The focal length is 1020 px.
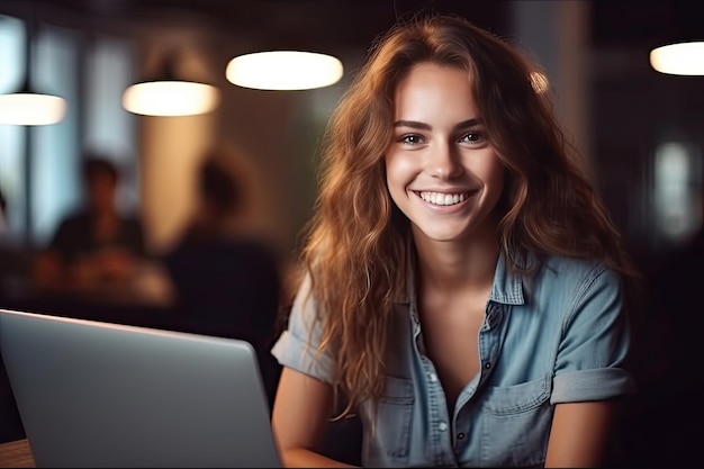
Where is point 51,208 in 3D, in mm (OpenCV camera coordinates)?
(-1590, -137, 5414)

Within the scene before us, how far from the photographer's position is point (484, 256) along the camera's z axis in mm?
1840

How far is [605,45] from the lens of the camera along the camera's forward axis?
13.8 ft

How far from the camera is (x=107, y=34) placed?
214 inches

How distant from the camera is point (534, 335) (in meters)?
1.76

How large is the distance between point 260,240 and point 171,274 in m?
0.49

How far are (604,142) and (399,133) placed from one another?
8.67 feet

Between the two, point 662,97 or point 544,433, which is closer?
point 544,433

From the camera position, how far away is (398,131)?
70.1 inches

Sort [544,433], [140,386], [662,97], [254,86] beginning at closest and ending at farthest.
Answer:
1. [140,386]
2. [544,433]
3. [662,97]
4. [254,86]

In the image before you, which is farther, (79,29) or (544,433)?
(79,29)

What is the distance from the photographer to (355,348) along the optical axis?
5.97 feet

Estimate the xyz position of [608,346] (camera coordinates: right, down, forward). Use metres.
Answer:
(0.42, 0.18, 1.67)

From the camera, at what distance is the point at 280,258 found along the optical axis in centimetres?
499

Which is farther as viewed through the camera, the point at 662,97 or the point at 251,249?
the point at 251,249

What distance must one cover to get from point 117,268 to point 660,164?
106 inches

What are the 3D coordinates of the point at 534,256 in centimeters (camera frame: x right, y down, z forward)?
(32, 4, 180)

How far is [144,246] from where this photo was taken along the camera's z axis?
205 inches

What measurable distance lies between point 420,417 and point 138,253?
3609 millimetres

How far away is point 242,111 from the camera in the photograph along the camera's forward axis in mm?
5195

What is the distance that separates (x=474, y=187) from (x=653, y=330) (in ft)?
7.81

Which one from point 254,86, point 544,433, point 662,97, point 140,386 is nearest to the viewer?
point 140,386

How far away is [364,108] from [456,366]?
1.61 ft
